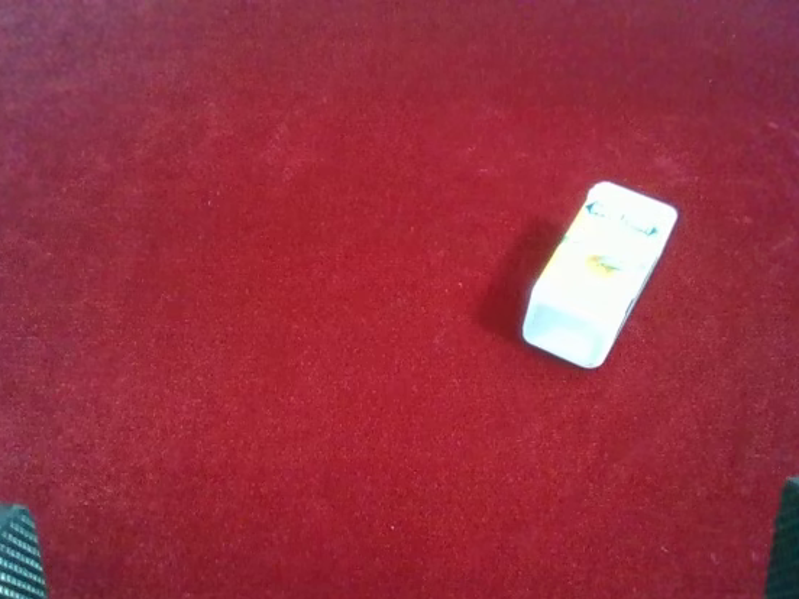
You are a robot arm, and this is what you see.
Operator: How far to the side of the end effector does the red cloth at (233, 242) lie? Tell me briefly.
Robot: 7.6 centimetres to the left or so.
Operator: Compute the distance along the gripper's forward axis from the finger tips to the red cloth. Tell me briefly.
Robot: Close to 34.7 centimetres.
